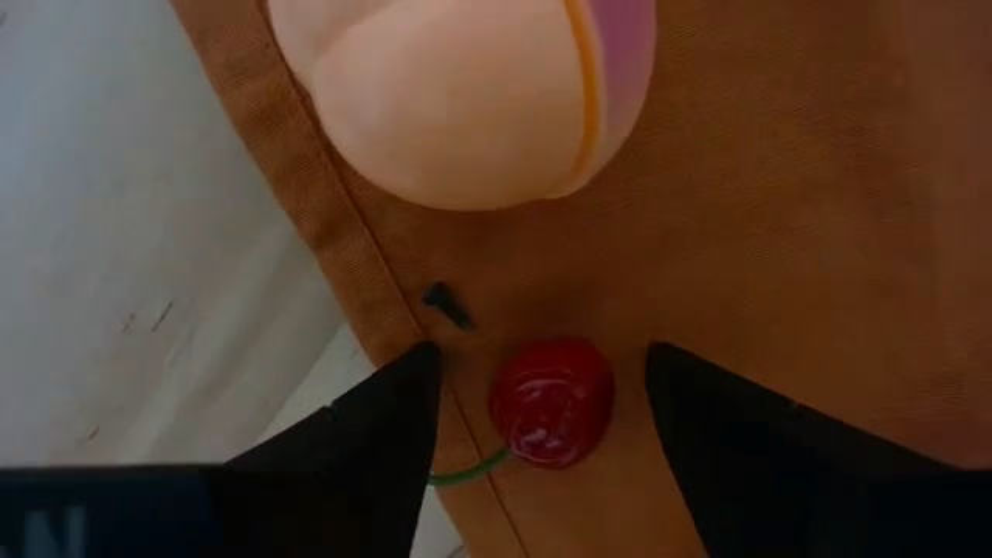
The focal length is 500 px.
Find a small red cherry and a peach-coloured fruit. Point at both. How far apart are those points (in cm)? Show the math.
Small red cherry: at (552, 402), depth ≈ 9.6 cm
Peach-coloured fruit: at (464, 93), depth ≈ 5.9 cm
Difference across the image ≈ 4.7 cm
Depth difference = 9.6 - 5.9 = 3.7 cm
Distance = √(difference across the image² + depth difference²) = √(4.7² + 3.7²) = 6.0 cm
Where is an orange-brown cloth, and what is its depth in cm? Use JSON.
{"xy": [775, 233], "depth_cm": 10.0}
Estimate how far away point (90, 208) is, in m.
0.10
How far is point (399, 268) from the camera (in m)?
0.10
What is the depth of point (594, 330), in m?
0.11
